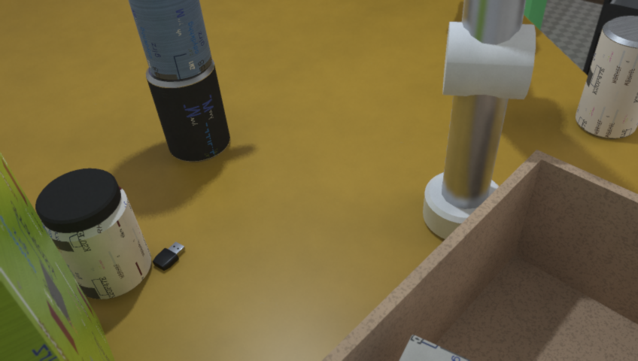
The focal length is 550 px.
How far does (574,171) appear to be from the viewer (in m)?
0.421

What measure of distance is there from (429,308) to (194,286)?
22.7cm

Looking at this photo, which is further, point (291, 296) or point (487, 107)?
point (291, 296)

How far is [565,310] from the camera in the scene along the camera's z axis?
1.530ft

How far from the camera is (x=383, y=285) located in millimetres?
500

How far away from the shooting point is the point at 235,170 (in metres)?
0.630

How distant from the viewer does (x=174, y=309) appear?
1.623ft

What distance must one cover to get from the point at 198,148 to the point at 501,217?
1.147ft

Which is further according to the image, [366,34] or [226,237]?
[366,34]

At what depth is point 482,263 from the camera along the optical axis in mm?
445

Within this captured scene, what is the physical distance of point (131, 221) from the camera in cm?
48.3

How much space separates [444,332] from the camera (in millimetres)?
454

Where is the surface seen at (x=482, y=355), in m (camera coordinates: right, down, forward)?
(0.131, 0.140, 0.441)

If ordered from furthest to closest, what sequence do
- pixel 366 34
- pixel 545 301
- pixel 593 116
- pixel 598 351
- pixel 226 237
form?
1. pixel 366 34
2. pixel 593 116
3. pixel 226 237
4. pixel 545 301
5. pixel 598 351

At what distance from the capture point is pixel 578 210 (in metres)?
0.434

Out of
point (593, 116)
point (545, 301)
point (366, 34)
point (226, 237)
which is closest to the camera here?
point (545, 301)

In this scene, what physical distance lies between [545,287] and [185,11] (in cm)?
41.6

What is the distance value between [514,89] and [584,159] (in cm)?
24.5

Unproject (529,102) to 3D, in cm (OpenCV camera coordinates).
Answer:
(26.4, -9.8, 69.1)

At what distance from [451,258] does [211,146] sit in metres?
0.344

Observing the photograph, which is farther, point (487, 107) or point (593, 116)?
point (593, 116)

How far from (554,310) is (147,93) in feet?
1.880

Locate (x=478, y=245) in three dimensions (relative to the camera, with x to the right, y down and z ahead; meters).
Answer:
(0.119, 0.049, 0.413)
